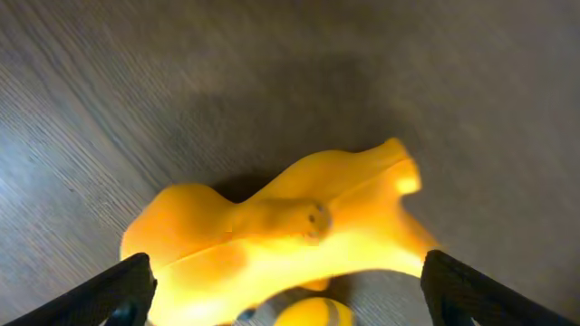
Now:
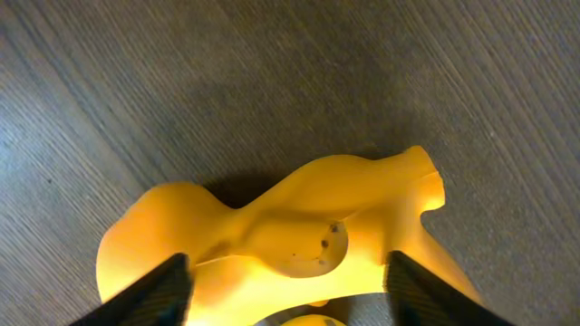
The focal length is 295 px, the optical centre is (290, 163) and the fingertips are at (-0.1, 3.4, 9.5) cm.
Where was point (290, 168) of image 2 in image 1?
[285, 165]
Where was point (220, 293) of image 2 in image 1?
[227, 275]
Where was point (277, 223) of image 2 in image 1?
[271, 207]
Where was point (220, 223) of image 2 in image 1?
[225, 216]
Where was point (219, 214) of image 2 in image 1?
[224, 209]
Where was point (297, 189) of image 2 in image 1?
[290, 182]
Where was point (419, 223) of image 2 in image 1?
[397, 205]
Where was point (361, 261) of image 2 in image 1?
[349, 240]
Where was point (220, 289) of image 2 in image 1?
[227, 271]
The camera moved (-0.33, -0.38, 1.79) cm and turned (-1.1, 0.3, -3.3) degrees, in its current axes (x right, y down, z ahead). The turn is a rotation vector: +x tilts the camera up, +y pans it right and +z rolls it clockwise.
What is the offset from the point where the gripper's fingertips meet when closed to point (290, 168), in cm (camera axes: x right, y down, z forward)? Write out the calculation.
Match in image 1: (285, 165)
Lens distortion: small
Without the rotation = (285, 165) rotated by (1.1, -0.3, 3.3) degrees = (284, 159)
Disparity in y = 159 - 168 = -9 px, too small to triangulate
Depth ~ 16.3 cm
Right of the camera = (x - centre x) * depth / focal length = (290 - 290) * 16.3 / 295 = 0.0 cm
Down from the camera = (y - centre y) * depth / focal length = (168 - 163) * 16.3 / 295 = 0.3 cm
From the fingertips = (right, down, depth) - fingertips = (0.0, 0.3, 16.3) - (-0.1, 3.4, 9.5) = (0.1, -3.1, 6.8) cm
Between the fingers? no
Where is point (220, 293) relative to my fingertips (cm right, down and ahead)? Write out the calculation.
Match in image 1: (227, 275)
Lens distortion: small
Without the rotation = (227, 275) rotated by (1.1, -0.3, 3.3) degrees = (220, 265)
Disparity in y = 265 - 293 = -28 px
Pixels from centre = 265 - 163 = 102 px
Depth = (focal length * move down - pixels from centre * move ahead) / disparity = (295 * (-0.38) - 102 * 1.79) / (-28) = (-112.1 - 182.58) / (-28) = -294.68 / (-28) = 10.5 cm
Right of the camera = (x - centre x) * depth / focal length = (220 - 290) * 10.5 / 295 = -2.5 cm
Down from the camera = (y - centre y) * depth / focal length = (293 - 163) * 10.5 / 295 = 4.6 cm
From the fingertips = (right, down, depth) - fingertips = (-2.5, 4.6, 10.5) - (-0.1, 3.4, 9.5) = (-2.4, 1.2, 1.0) cm
Between the fingers? maybe
